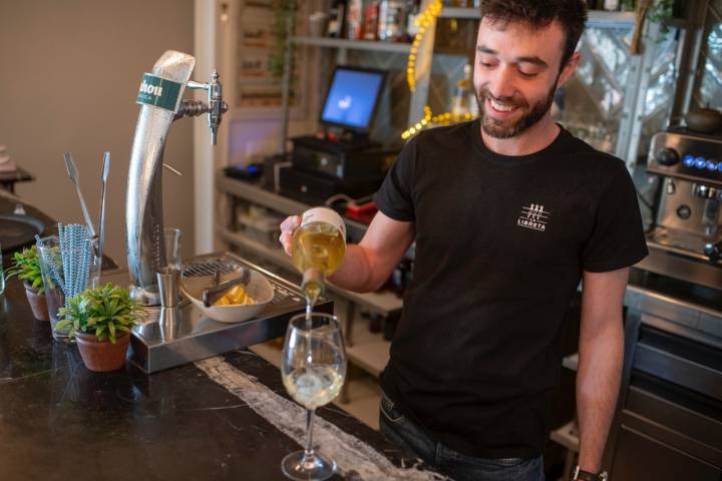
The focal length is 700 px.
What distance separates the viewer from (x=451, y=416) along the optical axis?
1.49 m

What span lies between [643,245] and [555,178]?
0.22 metres

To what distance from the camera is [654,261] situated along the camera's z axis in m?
2.27

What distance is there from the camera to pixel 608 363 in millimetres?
1457

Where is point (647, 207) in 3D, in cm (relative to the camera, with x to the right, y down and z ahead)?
(112, -13, 272)

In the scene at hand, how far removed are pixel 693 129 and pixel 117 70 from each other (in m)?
2.87

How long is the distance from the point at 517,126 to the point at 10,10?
2.92 meters

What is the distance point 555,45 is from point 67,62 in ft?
9.70

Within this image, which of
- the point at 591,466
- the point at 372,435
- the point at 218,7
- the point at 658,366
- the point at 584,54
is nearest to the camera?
the point at 372,435

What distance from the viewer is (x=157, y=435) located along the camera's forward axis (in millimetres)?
1136

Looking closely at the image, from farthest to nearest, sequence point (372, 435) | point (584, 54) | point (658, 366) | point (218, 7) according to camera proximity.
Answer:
point (218, 7), point (584, 54), point (658, 366), point (372, 435)

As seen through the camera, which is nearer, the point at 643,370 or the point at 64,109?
the point at 643,370

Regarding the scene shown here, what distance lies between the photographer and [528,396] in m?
1.46

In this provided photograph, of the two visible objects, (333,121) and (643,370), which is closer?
(643,370)

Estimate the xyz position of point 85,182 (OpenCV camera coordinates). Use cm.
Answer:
(-150, -31, 379)

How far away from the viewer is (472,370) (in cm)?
146

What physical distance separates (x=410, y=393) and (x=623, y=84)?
180 centimetres

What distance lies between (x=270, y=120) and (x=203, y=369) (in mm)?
2764

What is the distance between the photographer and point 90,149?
376 centimetres

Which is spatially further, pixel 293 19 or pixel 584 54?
pixel 293 19

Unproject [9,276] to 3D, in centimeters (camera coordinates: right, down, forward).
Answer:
(-81, 8, 161)

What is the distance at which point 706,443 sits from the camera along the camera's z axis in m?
2.11

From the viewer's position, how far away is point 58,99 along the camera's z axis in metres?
3.60
